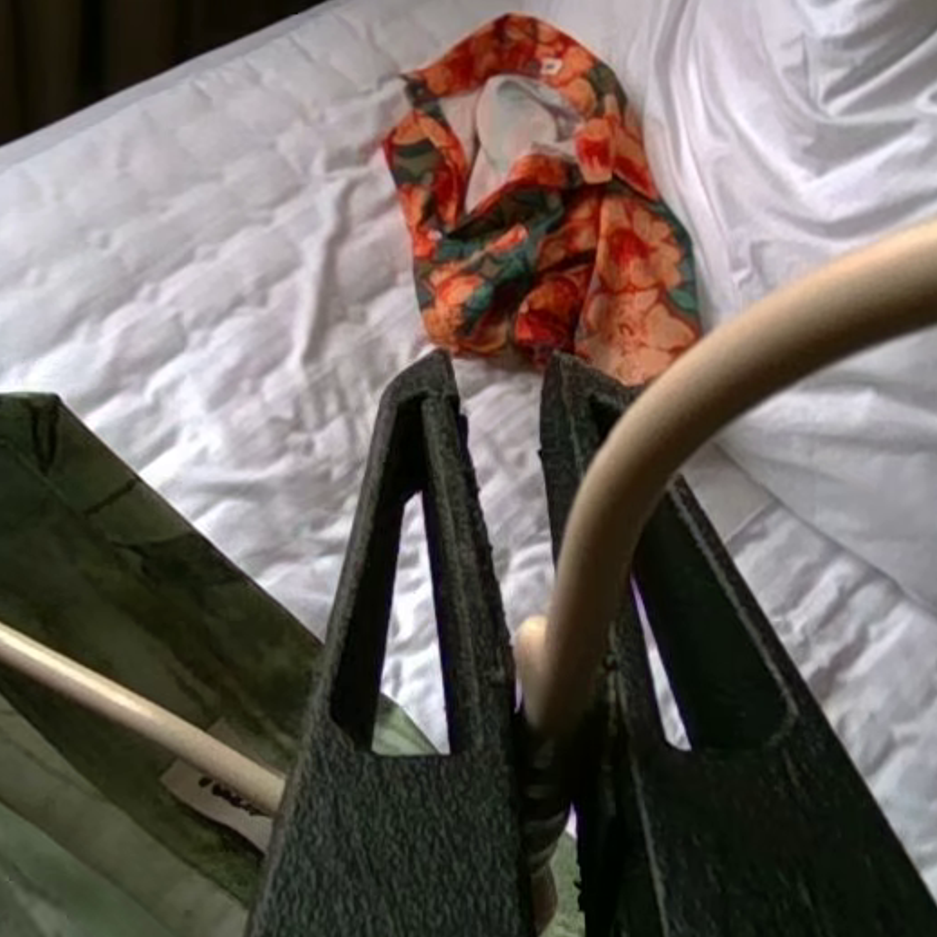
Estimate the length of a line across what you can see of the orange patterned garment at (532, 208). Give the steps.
True size ≈ 22.2 cm
Opposite edges: (410, 237), (653, 180)
Size in the image = √((653 − 410)² + (237 − 180)²) = 250 px
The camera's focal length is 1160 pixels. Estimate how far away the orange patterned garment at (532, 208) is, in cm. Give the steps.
Depth = focal length × true size / size in the image = 1160 × 22.2 / 250 = 103.0 cm
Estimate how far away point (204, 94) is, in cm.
111.6
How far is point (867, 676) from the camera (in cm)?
91.8
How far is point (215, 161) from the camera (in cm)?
106.9
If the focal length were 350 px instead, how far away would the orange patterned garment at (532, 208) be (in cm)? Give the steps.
Depth = focal length × true size / size in the image = 350 × 22.2 / 250 = 31.1 cm
